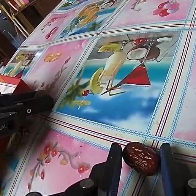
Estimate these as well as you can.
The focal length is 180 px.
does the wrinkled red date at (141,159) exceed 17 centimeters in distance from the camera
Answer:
No.
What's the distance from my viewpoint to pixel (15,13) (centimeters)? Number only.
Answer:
180.2
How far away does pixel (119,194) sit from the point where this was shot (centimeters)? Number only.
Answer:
12.1
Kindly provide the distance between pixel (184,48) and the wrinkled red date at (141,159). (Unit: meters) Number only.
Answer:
0.122
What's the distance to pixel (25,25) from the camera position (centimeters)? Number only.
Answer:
200.8
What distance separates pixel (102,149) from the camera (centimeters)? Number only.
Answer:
15.3
